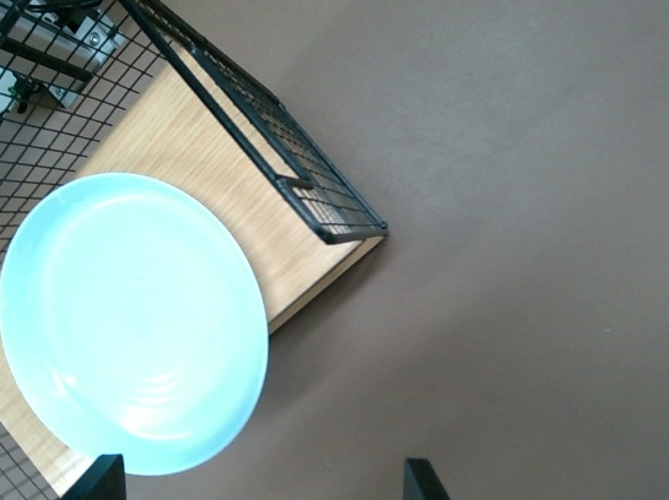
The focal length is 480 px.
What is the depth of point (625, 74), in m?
0.35
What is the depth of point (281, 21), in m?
0.41
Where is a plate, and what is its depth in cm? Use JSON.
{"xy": [134, 321], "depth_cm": 30.4}
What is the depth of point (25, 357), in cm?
31.3
